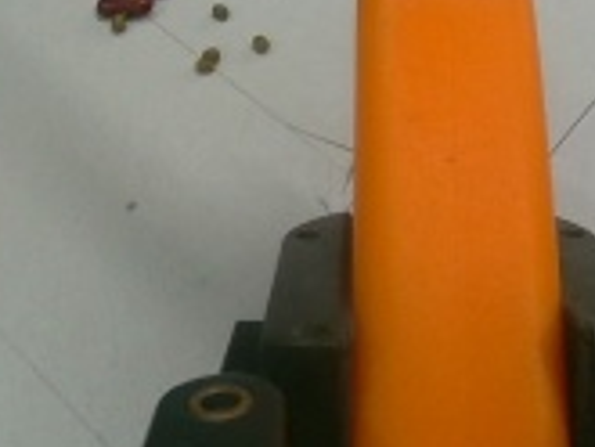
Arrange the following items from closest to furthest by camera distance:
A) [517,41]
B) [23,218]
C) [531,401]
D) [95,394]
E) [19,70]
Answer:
[531,401], [517,41], [95,394], [23,218], [19,70]

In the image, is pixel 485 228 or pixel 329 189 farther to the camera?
pixel 329 189

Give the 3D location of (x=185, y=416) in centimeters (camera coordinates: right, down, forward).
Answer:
(-1.0, 1.7, 7.1)

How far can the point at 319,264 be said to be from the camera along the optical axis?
0.096m

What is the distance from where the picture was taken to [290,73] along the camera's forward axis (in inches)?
9.14

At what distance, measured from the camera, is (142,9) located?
0.792ft

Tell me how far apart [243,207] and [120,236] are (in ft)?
0.106

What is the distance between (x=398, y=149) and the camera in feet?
0.307

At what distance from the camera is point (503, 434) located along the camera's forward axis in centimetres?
7.7

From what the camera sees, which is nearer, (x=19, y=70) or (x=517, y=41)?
(x=517, y=41)

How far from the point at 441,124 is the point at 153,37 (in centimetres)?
16.2

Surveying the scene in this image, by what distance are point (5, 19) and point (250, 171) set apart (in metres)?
0.093

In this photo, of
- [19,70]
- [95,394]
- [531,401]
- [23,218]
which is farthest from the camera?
[19,70]

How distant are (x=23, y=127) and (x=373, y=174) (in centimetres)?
15.6

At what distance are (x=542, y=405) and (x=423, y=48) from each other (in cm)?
4.8

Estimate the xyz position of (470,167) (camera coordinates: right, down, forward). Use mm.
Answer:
(21, -7, 92)

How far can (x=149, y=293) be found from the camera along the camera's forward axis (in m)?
0.198

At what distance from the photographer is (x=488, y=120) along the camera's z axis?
94mm

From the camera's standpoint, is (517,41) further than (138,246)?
No

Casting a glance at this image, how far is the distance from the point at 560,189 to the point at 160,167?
0.361 ft

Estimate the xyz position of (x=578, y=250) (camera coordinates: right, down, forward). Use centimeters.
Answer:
(3.5, 0.3, 9.5)

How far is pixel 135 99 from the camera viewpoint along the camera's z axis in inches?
8.96

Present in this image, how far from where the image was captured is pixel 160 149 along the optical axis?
21.9 centimetres
